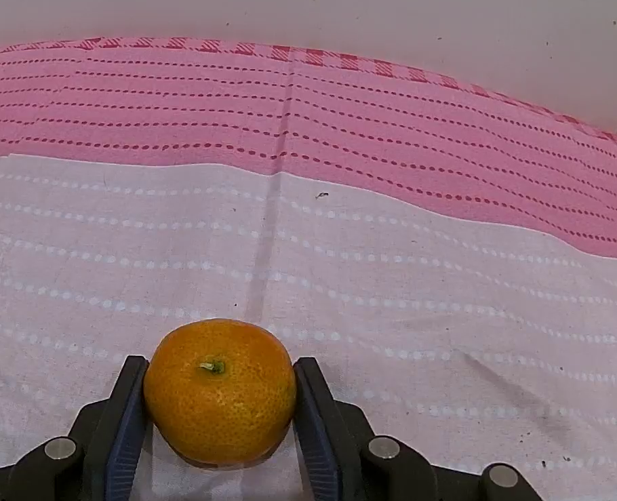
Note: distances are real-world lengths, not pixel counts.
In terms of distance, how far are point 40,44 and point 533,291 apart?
0.378m

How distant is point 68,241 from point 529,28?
347mm

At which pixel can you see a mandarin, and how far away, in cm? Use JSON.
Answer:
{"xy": [220, 399], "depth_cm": 9.1}

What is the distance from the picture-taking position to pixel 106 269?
0.141m

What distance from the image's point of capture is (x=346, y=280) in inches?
6.16

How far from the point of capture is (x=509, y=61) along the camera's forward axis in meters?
0.287

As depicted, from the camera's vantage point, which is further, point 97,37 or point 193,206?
point 97,37

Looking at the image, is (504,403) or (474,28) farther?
(474,28)

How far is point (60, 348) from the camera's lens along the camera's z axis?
0.117 metres

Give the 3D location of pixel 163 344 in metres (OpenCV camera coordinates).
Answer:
(-0.038, 0.025, 0.104)

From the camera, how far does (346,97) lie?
24.8cm

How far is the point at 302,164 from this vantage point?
0.197 meters

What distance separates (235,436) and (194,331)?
0.029 m

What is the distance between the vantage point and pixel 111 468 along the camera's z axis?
6.4cm

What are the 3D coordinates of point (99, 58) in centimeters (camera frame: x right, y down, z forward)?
(-14.2, -14.0, 24.9)

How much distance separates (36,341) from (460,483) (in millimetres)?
132

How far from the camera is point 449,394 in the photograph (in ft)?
0.433

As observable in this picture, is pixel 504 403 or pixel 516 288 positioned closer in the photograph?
pixel 504 403
